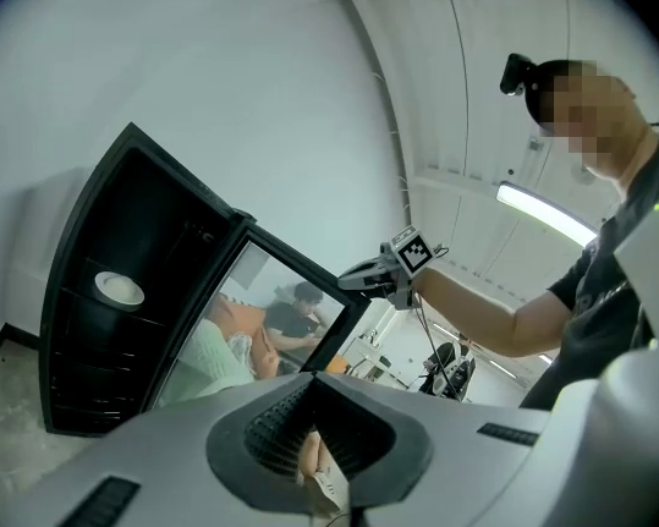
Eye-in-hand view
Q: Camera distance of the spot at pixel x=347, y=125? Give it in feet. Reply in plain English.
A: The distance from the camera to the spot at pixel x=347, y=125 comes out to 4.2 ft.
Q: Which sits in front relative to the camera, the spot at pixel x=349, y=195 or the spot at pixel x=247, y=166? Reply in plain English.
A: Of the spot at pixel x=349, y=195 and the spot at pixel x=247, y=166, the one in front from the camera's view is the spot at pixel x=247, y=166.
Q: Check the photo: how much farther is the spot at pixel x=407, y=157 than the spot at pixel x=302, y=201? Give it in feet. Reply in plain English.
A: The offset in depth of the spot at pixel x=407, y=157 relative to the spot at pixel x=302, y=201 is 2.0 ft.
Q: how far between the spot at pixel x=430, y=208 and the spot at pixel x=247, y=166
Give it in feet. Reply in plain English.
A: Measured point to point, the spot at pixel x=430, y=208 and the spot at pixel x=247, y=166 are 8.3 ft apart.
